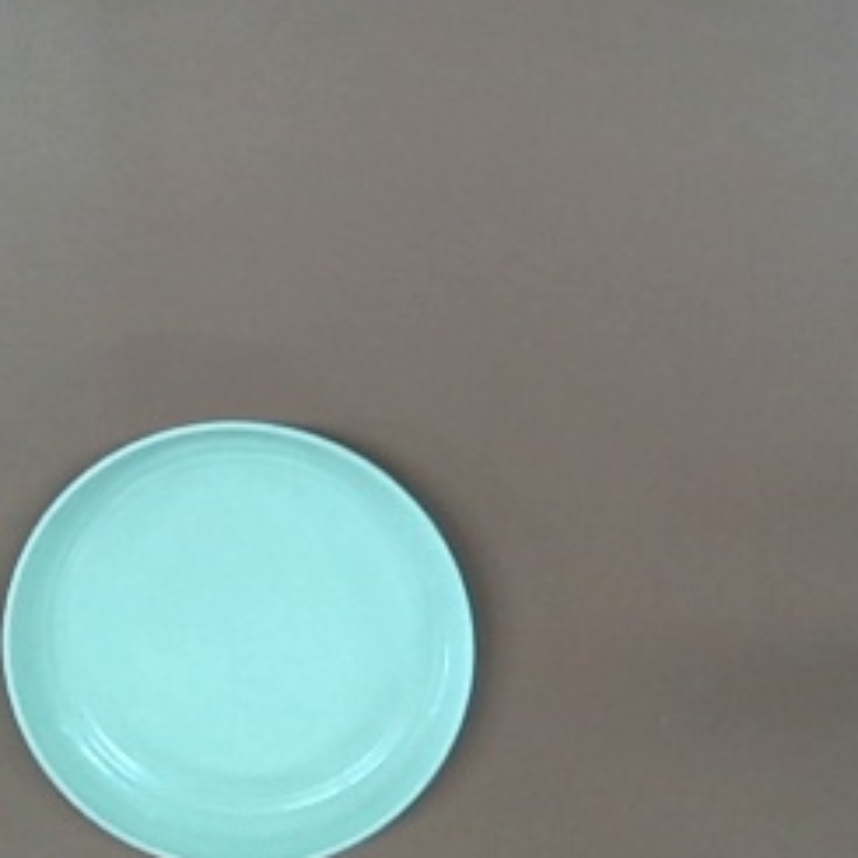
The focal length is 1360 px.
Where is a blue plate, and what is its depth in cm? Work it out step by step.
Position in the image: (239, 642)
Edges: (5, 647), (474, 647)
Size in pixels = 474 - 5 = 469 px
Physical size: about 19.8 cm
Distance = focal length * physical size / size in pixels = 1360 * 19.8 / 469 = 57.4 cm
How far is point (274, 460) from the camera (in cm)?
57.1
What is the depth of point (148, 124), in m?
0.56
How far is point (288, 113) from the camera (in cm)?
55.5
